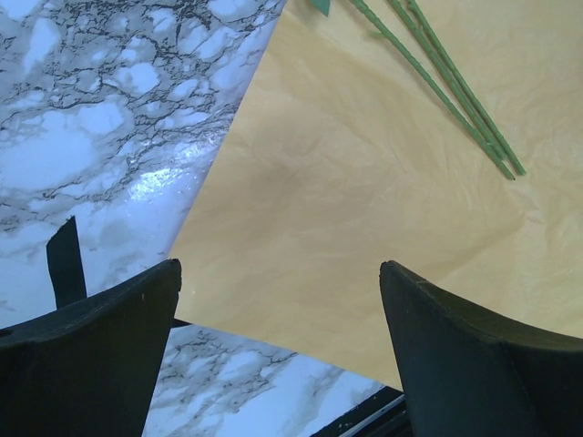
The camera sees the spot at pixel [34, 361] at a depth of 6.6 cm.
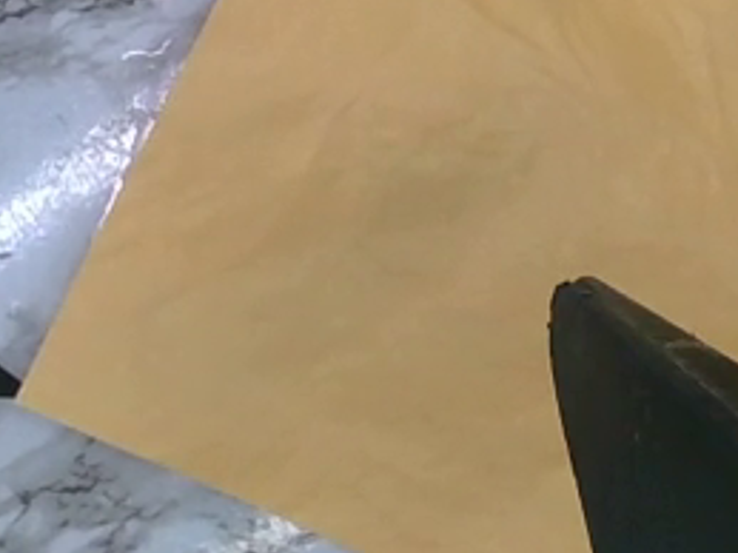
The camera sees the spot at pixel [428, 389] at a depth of 42.1 cm.
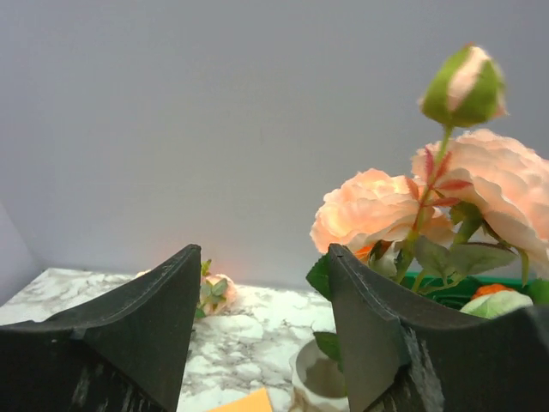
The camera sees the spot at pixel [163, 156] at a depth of 61.6 cm.
